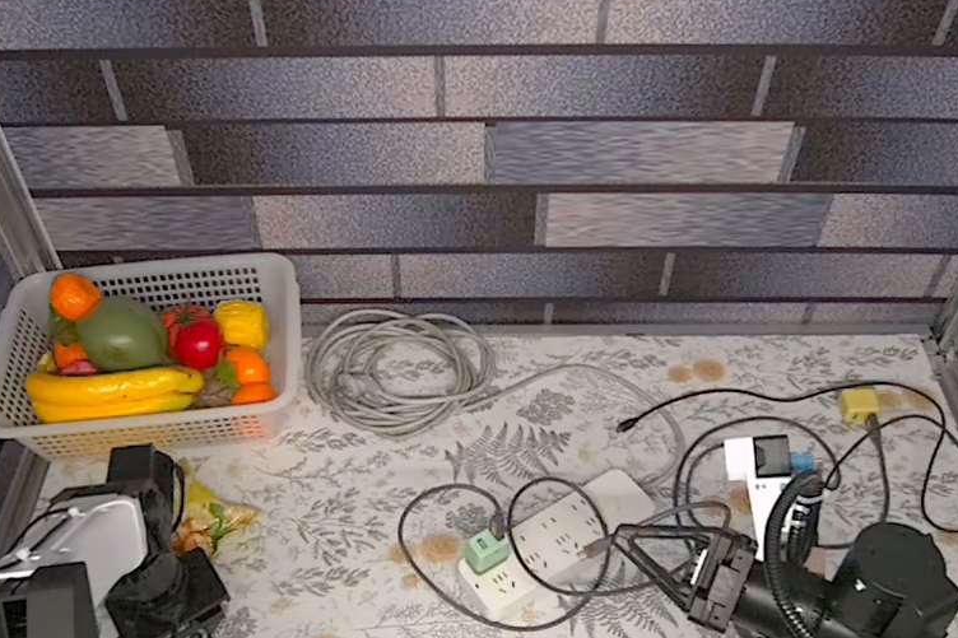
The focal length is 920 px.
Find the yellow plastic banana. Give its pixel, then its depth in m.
(65, 395), 1.074 m
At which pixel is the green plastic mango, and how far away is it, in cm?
(120, 334), 110.1 cm
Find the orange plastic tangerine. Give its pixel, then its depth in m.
(77, 296), 1.107 m
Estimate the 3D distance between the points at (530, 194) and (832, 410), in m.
0.464
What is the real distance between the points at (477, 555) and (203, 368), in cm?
42.7
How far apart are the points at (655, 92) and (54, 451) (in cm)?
79.1
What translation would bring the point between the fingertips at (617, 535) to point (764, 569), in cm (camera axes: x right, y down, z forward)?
9.8, 1.8, -5.3
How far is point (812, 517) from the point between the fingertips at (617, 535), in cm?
14.5
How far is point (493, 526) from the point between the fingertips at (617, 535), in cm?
23.6
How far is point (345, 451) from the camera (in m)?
1.113
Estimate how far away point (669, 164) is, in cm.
109.3
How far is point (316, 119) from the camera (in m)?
1.040
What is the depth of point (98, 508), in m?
0.676
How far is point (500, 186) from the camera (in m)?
1.110
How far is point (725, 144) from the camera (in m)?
1.069
